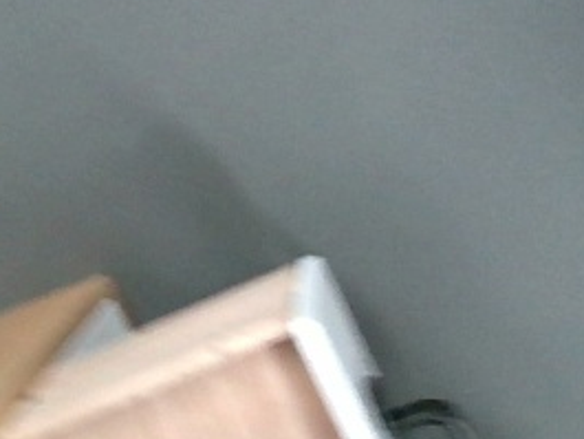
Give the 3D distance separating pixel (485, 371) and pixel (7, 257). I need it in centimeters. roughly 31.5 centimetres
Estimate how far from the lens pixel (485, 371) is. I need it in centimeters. roughly 54.4 centimetres
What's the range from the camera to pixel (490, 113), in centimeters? roughly 49.7 centimetres
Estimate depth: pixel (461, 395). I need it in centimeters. roughly 55.0 centimetres
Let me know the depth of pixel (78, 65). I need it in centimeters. roughly 51.1 centimetres
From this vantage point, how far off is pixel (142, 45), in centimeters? roughly 50.5 centimetres
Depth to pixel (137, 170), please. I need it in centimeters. roughly 52.8 centimetres
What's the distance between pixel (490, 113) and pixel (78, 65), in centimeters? roughly 24.7 centimetres
